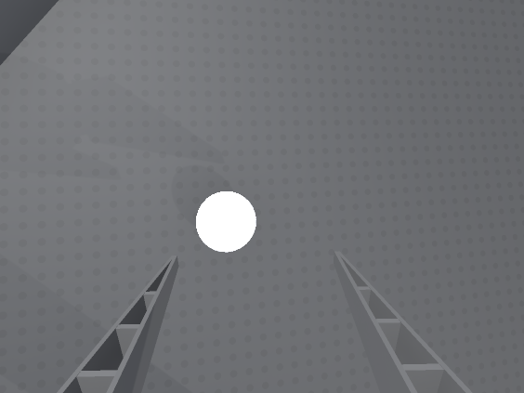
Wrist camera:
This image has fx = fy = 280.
### Robot, is the point at <286, 320> under 0.2 meters from your finger tips?
Yes.

### how far left right up down to get on the ball seen at <226, 221>
(Unit: metres)
Left: 0.017 meters, then up: 0.002 meters.

### Are the gripper fingertips closer than 0.2 meters to the point at <472, 83>?
No.

### What move do the gripper fingers need, in their own frame, to reach the point at <310, 124>? (Unit: metres)
Right: 0.045 meters, then up: 0.046 meters, then forward: 0.107 meters.

### Tell me how much farther the gripper must advance to line up with the ball seen at <226, 221>. (Unit: metres)
~0.033 meters.

